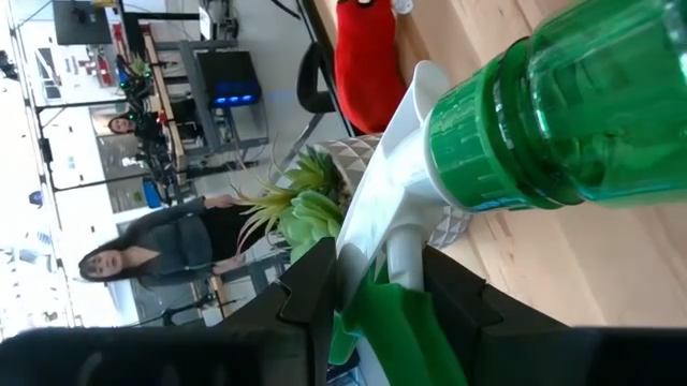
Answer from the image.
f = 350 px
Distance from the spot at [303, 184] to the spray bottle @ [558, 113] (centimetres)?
I'd say 25.6 centimetres.

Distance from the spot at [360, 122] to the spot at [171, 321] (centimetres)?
I'd say 340.5 centimetres.

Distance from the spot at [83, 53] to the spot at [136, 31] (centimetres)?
I'd say 55.1 centimetres.

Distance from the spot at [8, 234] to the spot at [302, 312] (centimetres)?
I'd say 412.9 centimetres.

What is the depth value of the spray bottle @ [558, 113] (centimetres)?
The spray bottle @ [558, 113] sits about 6.4 centimetres away.

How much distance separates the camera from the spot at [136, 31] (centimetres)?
Around 313.7 centimetres.

